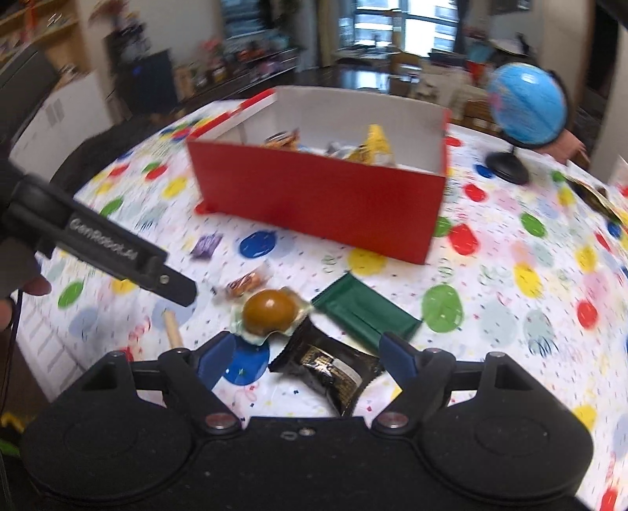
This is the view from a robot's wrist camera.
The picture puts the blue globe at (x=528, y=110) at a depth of 29 cm.
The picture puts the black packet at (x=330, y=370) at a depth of 20 cm.
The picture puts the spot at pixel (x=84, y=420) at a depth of 4 cm.
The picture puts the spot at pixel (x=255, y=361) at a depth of 23 cm.
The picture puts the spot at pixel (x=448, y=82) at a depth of 150 cm.
